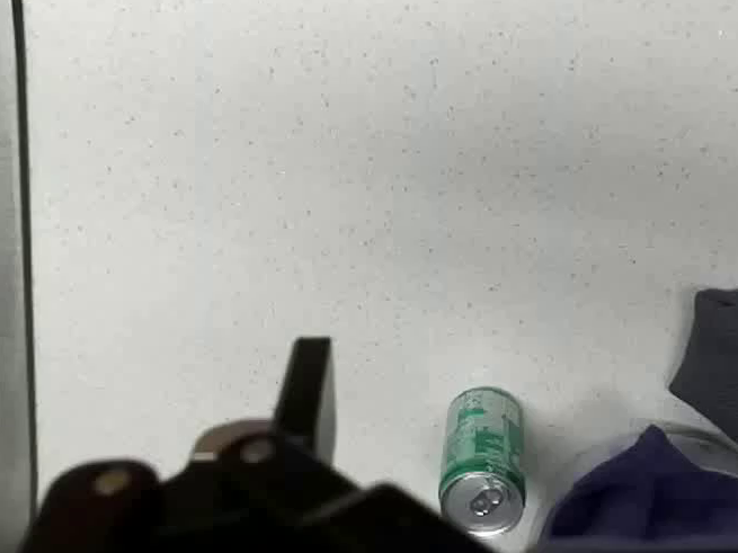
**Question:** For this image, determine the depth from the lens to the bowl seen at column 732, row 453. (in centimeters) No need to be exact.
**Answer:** 58

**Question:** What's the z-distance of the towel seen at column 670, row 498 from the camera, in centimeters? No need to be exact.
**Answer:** 56

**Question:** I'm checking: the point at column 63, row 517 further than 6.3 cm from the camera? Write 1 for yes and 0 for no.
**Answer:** 1

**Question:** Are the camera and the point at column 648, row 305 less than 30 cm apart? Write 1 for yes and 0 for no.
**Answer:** 0

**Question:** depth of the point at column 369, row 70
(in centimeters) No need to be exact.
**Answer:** 53

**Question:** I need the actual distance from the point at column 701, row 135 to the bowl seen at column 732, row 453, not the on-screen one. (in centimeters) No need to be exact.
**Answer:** 23

